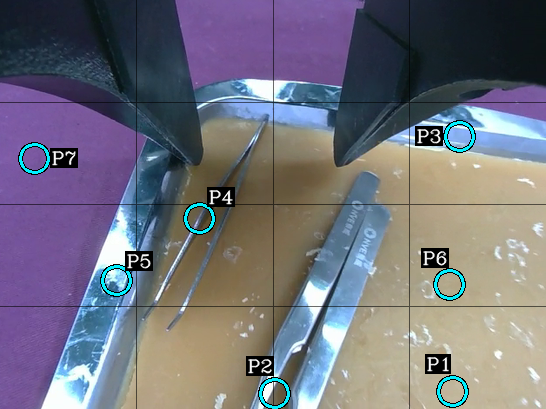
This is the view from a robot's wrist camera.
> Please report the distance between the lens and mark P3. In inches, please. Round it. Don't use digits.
seven inches
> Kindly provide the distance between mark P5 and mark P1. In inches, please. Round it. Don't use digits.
five inches
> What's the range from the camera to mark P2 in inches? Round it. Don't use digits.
four inches
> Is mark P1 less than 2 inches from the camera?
no
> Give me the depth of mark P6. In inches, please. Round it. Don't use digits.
five inches
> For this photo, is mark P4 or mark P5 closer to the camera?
mark P5
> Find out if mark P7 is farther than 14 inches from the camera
no
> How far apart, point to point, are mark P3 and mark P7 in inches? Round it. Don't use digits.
eight inches
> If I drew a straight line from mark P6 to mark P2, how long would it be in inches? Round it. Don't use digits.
three inches
